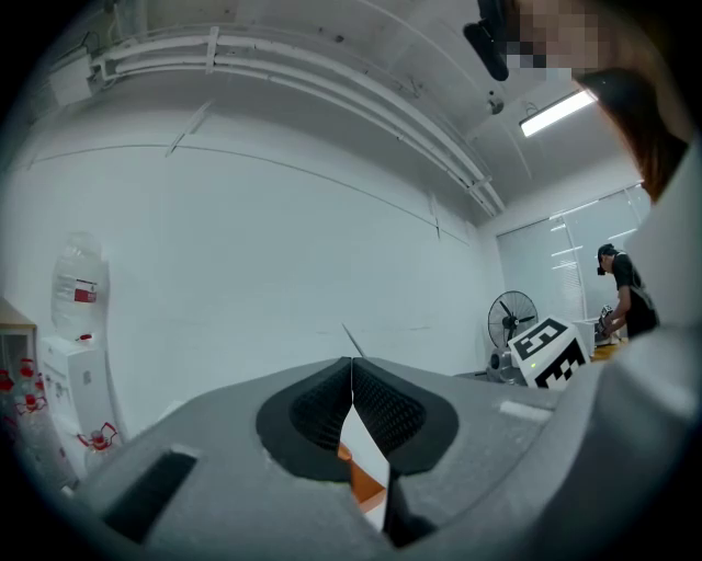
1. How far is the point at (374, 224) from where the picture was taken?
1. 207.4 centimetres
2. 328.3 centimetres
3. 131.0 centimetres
3
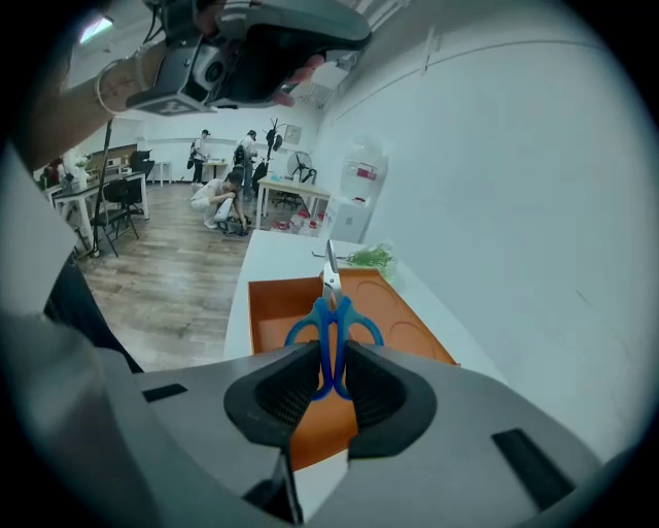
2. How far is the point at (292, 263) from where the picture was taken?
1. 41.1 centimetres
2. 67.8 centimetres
1
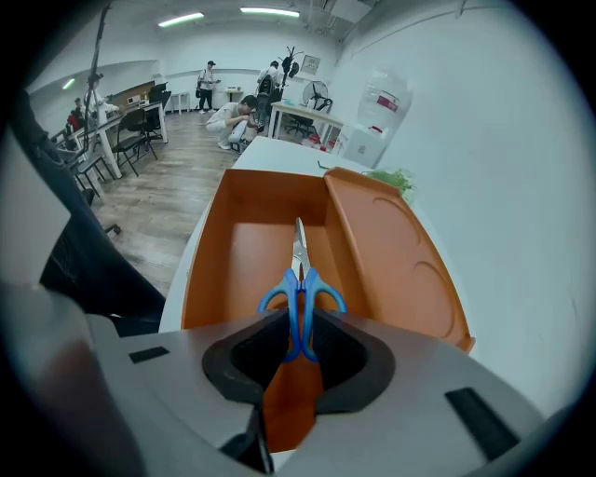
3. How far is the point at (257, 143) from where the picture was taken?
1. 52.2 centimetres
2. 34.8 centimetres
2
